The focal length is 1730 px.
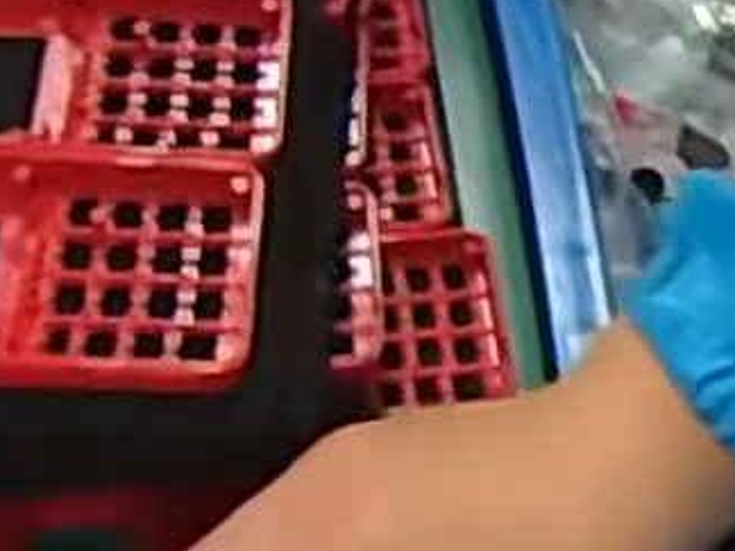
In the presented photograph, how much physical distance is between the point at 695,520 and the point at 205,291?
137mm

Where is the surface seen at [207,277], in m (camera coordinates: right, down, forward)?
(-0.040, 0.000, 0.436)

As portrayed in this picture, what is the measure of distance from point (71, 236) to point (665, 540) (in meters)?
0.169

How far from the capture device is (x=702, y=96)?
667 mm

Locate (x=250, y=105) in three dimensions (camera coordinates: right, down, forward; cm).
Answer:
(-3.1, -4.6, 46.9)

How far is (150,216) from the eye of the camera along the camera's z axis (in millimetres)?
445

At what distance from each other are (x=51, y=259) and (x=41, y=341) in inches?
0.90

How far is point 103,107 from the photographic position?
1.532 feet

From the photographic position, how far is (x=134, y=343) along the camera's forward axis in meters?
0.424

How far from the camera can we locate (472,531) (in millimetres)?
349

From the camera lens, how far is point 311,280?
478 mm

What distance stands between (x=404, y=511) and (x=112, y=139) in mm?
157

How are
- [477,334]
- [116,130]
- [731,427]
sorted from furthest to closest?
[477,334]
[116,130]
[731,427]

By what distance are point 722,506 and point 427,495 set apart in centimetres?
6.6

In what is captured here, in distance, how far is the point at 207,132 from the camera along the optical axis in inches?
18.11

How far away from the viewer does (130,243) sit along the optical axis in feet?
1.437

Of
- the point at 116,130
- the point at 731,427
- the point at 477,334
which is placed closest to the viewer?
the point at 731,427

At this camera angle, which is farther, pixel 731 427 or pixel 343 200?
pixel 343 200

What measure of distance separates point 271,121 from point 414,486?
145 mm

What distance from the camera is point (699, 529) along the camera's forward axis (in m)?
0.368

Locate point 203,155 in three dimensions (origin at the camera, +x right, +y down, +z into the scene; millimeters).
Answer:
(-42, -31, 448)
